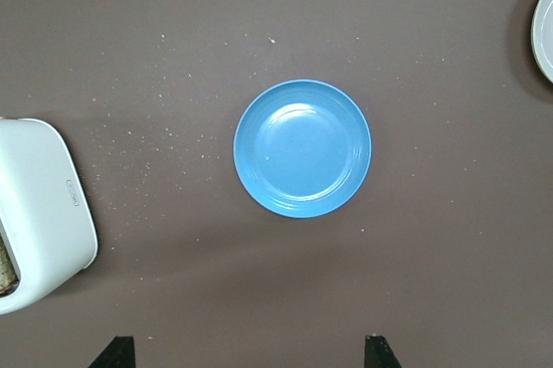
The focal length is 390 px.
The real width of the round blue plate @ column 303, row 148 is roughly 20cm.
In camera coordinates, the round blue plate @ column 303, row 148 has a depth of 57cm.
